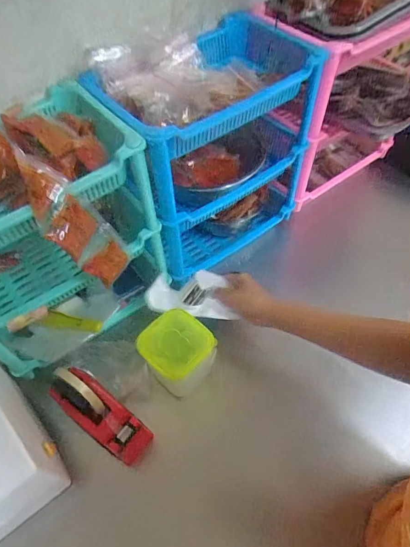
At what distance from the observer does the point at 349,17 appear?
679mm

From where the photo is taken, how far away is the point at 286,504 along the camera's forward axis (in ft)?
1.88

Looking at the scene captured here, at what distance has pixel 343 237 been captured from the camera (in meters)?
0.99

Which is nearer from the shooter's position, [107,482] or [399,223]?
[107,482]

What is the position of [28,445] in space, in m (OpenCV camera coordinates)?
(-0.208, 0.203, 0.409)

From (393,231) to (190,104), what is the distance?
774 millimetres

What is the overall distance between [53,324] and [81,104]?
1.108 ft

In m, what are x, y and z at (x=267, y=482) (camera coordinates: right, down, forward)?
(0.106, 0.357, 0.587)

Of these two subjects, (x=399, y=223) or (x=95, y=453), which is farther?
(x=399, y=223)

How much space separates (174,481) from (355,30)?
29.33 inches

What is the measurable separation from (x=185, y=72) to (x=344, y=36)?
250mm

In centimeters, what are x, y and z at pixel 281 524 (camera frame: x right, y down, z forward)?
(12.6, 41.8, 56.3)

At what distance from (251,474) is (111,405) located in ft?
0.90

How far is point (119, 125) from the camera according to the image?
1.529ft

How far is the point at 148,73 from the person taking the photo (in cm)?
49.2

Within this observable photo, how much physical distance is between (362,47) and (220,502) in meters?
0.76

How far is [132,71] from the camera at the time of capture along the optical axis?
0.50 m

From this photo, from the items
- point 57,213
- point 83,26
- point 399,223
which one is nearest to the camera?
point 57,213

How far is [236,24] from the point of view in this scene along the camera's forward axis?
23.00 inches

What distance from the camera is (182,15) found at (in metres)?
0.55

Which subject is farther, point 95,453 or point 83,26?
point 95,453

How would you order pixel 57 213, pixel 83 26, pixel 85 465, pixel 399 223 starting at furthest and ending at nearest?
pixel 399 223 → pixel 85 465 → pixel 83 26 → pixel 57 213

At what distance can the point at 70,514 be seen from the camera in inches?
20.04
